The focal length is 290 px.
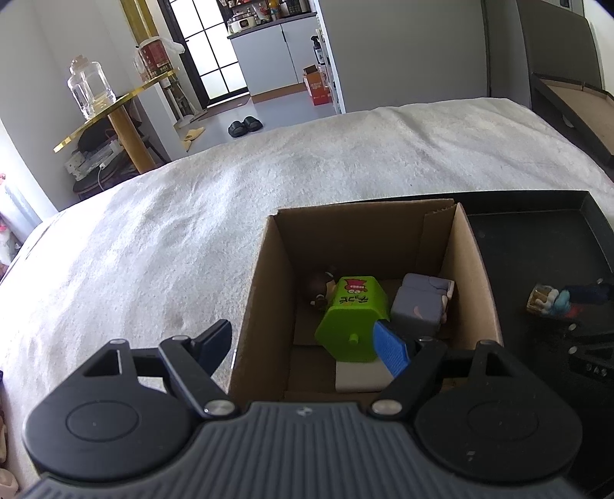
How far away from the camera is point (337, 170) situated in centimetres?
45.6

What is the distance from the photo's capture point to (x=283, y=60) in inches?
85.11

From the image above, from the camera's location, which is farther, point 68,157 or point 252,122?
point 252,122

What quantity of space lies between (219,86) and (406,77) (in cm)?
232.9

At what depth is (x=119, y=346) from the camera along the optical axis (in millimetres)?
82

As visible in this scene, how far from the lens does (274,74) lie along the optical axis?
228.2 cm

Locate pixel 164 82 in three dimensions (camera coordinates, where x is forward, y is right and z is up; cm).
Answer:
(236.2, -146.6, 183.4)

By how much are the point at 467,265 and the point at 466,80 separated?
166.1cm

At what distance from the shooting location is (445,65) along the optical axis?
116.0 cm

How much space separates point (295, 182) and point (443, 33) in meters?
1.411

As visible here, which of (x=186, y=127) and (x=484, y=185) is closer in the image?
(x=484, y=185)

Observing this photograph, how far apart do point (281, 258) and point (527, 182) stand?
0.380 meters

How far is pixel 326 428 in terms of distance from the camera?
0.173 ft

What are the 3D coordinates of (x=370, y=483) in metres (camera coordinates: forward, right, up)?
(0.037, 0.012, -0.041)

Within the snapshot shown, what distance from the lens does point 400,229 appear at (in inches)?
8.56

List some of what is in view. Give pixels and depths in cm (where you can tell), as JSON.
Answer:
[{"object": "green toy", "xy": [350, 314], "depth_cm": 18.5}, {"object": "brown figurine", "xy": [321, 288], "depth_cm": 24.5}, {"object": "white block", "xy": [360, 376], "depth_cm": 19.5}, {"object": "black tray", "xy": [590, 215]}]

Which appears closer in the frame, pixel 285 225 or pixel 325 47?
pixel 285 225

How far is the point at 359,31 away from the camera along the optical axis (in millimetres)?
1080
